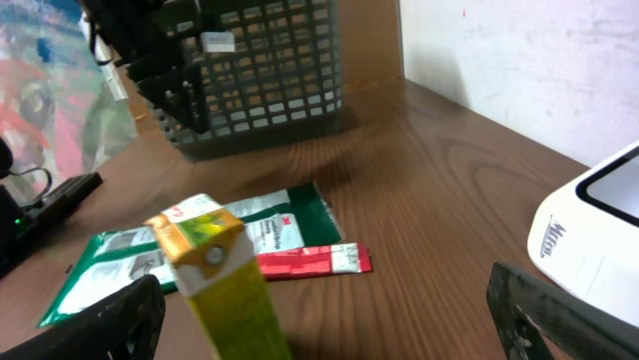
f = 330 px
Before grasping the small yellow-green carton at (205, 243), does the gripper need to go left? True or false?

true

i need the depth for the small yellow-green carton at (205, 243)
(Unit: mm) Just the number.

148

